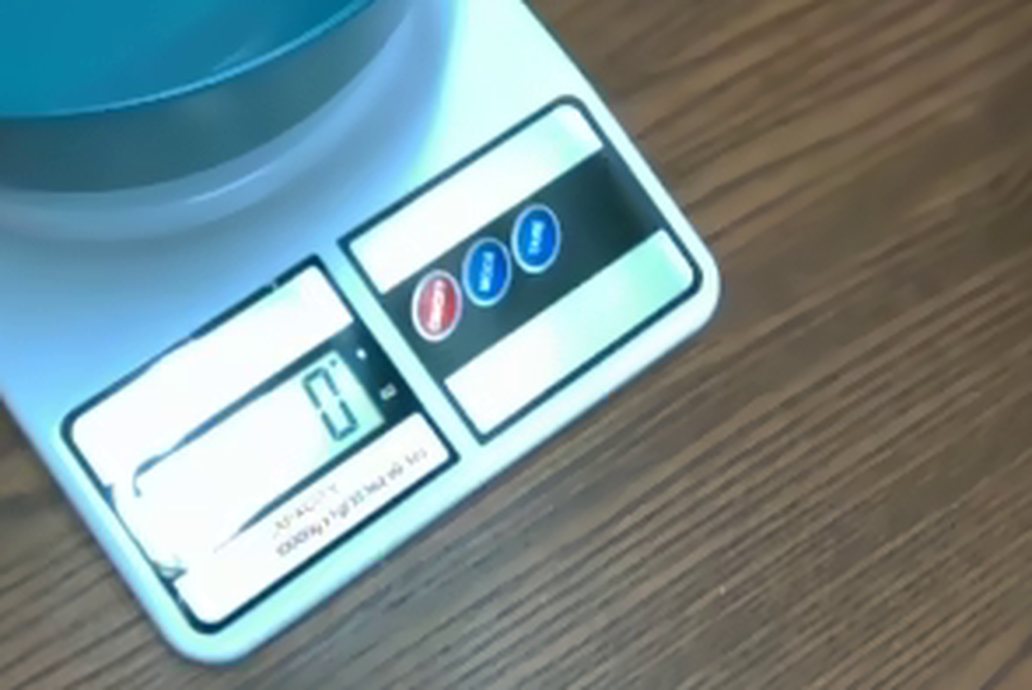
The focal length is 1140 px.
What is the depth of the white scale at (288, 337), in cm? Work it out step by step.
True size ~ 15.0 cm
Edges: (11, 408), (551, 37)
Size in pixels = sqrt((551 - 11)**2 + (408 - 37)**2) = 655 px
Depth = focal length * true size / size in pixels = 1140 * 15.0 / 655 = 26.1 cm
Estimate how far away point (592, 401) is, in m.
0.258
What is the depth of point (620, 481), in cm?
26.8
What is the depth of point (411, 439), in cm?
24.9
